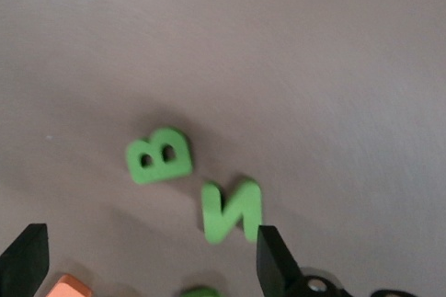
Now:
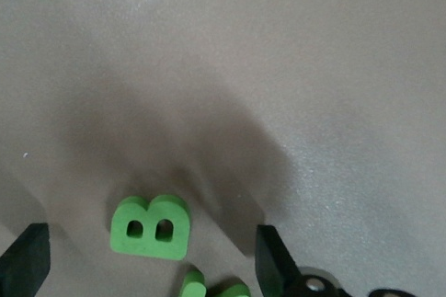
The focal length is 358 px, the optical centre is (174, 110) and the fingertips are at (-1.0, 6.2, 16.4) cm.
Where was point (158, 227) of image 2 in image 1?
[163, 153]
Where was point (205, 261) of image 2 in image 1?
[212, 169]
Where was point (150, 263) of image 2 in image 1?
[168, 184]
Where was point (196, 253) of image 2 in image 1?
[202, 165]
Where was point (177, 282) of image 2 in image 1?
[197, 194]
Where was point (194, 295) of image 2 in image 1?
[211, 197]
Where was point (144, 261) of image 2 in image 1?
[163, 184]
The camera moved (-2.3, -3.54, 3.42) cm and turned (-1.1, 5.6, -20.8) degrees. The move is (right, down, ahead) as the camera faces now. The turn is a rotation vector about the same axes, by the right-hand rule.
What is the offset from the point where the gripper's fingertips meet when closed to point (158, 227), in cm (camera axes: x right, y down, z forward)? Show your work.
Match in image 1: (163, 153)
Lens distortion: small
Corrected for the turn = (163, 153) rotated by (1.1, -5.6, 20.8) degrees = (115, 133)
Shift in y = 133 - 227 = -94 px
Pixels from centre = 133 - 110 = 23 px
Depth = (focal length × move down - pixels from centre × move ahead) / shift = (358 × (-3.54) - 23 × 3.42) / (-94) = (-1267.32 - 78.66) / (-94) = -1345.98 / (-94) = 14.3 cm
Right of the camera = (x - centre x) × depth / focal length = (158 - 174) × 14.3 / 358 = -0.6 cm
Down from the camera = (y - centre y) × depth / focal length = (227 - 110) × 14.3 / 358 = 4.7 cm
Offset = (right, down, depth) - fingertips = (-0.6, 4.7, 14.3) - (-1.0, 6.2, 16.4) = (0.4, -1.5, -2.1) cm
Between the fingers? maybe
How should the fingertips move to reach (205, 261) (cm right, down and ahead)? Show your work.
Match in image 1: (212, 169)
Lens distortion: small
Corrected for the turn = (212, 169) rotated by (1.1, -5.6, 20.8) degrees = (156, 165)
Shift in y = 165 - 261 = -96 px
Pixels from centre = 165 - 110 = 55 px
Depth = (focal length × move down - pixels from centre × move ahead) / shift = (358 × (-3.54) - 55 × 3.42) / (-96) = (-1267.32 - 188.1) / (-96) = -1455.42 / (-96) = 15.2 cm
Right of the camera = (x - centre x) × depth / focal length = (205 - 174) × 15.2 / 358 = 1.3 cm
Down from the camera = (y - centre y) × depth / focal length = (261 - 110) × 15.2 / 358 = 6.4 cm
Offset = (right, down, depth) - fingertips = (1.3, 6.4, 15.2) - (-1.0, 6.2, 16.4) = (2.3, 0.2, -1.2) cm
Between the fingers? maybe
